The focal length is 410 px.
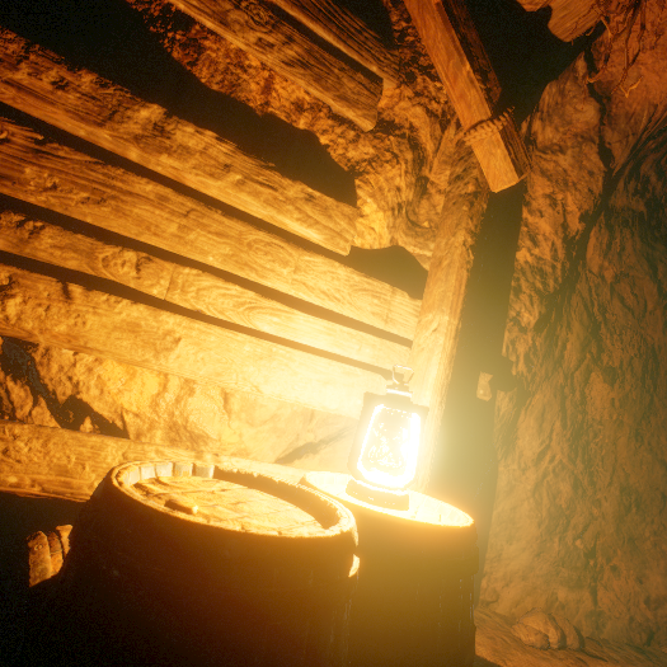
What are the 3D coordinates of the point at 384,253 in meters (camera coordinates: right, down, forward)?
(0.30, -0.48, 2.45)

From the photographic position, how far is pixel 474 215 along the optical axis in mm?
2152

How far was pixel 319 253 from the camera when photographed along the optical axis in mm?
2196

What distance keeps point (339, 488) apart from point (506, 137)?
72.8 inches

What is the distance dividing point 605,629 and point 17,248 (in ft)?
15.9

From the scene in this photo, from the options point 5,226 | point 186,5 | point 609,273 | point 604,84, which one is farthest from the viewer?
point 609,273

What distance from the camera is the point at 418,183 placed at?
96.1 inches

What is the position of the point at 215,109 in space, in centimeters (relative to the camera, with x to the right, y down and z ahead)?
(-55, -105, 193)

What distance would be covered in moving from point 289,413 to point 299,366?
62 centimetres

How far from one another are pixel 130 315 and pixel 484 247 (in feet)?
7.00

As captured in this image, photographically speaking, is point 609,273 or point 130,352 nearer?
point 130,352

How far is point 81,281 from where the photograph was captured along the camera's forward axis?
6.04 ft

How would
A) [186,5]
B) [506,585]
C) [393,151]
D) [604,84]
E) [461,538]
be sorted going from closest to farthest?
[461,538], [186,5], [393,151], [604,84], [506,585]

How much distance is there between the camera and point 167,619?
66cm

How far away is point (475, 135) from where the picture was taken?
6.77 ft

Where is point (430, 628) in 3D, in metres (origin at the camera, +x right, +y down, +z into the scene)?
(0.26, 0.79, 1.06)

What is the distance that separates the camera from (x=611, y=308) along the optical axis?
3.74 m

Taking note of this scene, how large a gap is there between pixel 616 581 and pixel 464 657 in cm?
349

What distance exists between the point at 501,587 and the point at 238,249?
3.46 m

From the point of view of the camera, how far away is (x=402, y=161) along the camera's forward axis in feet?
7.44

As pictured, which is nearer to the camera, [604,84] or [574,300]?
[604,84]

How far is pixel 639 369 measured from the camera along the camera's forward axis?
12.7 feet

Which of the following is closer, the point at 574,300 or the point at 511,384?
the point at 511,384
